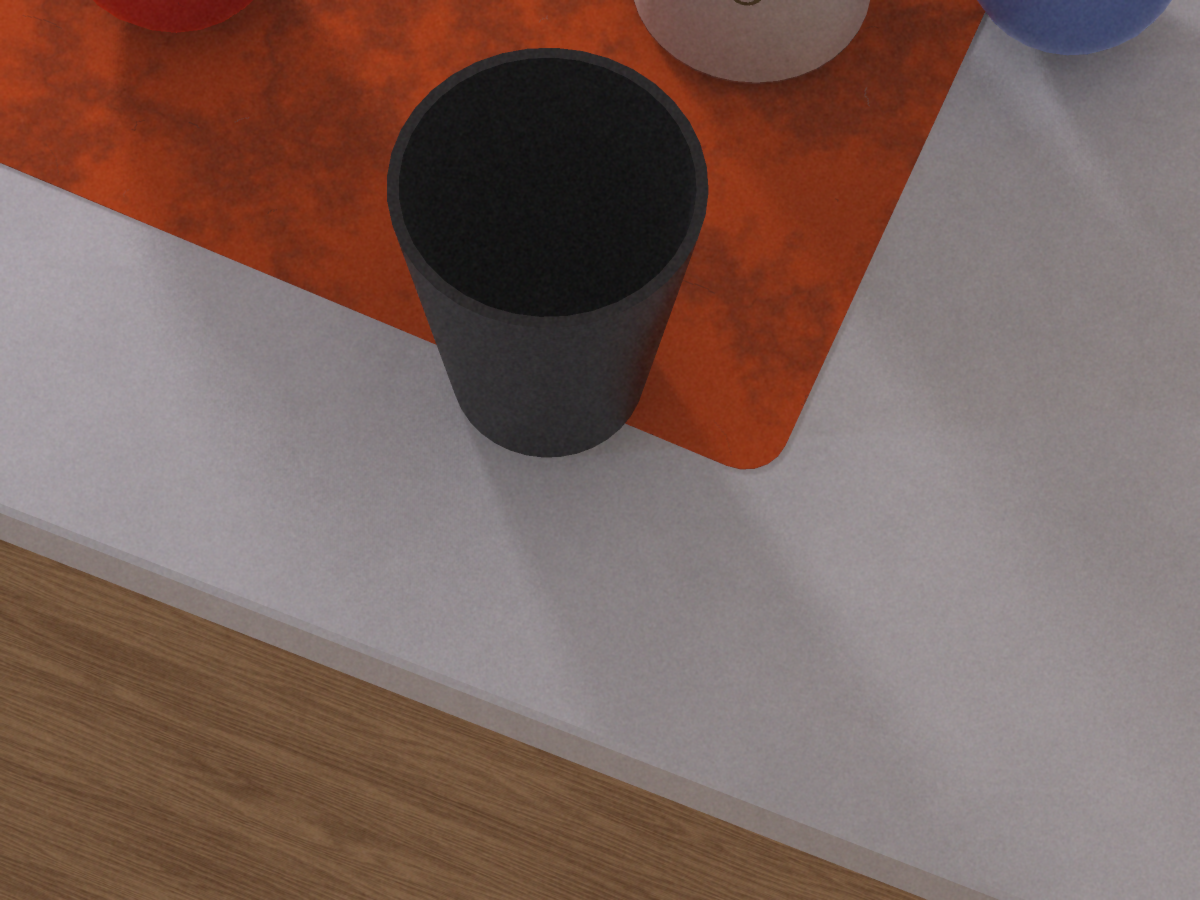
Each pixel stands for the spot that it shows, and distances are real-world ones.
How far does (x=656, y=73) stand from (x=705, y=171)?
143mm

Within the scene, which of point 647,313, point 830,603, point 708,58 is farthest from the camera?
point 708,58

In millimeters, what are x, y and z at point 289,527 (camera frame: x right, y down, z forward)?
(-87, 22, 679)

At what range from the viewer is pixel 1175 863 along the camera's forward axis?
645mm

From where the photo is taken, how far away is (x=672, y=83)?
739mm

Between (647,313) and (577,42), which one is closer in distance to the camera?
(647,313)

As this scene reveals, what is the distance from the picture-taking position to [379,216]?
71.9 centimetres

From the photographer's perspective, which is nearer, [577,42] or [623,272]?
[623,272]

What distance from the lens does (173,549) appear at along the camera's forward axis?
0.676m

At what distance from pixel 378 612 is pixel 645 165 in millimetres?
143

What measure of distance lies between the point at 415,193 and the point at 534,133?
4.1 cm

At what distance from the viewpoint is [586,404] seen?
64.8 centimetres

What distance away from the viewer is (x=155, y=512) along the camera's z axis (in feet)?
2.231

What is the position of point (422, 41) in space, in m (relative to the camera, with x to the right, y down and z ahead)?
(-0.054, -0.125, 0.744)

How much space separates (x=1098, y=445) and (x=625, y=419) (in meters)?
0.135

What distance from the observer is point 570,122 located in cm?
64.0

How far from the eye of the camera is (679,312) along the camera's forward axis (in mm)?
708

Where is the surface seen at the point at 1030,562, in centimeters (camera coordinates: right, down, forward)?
(12.0, 3.1, 67.9)

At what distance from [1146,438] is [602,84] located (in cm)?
19.3

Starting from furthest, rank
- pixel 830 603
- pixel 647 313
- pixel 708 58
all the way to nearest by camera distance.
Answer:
1. pixel 708 58
2. pixel 830 603
3. pixel 647 313

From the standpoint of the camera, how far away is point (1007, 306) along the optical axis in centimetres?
71.1

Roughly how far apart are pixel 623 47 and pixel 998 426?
0.165m

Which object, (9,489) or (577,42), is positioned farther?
(577,42)
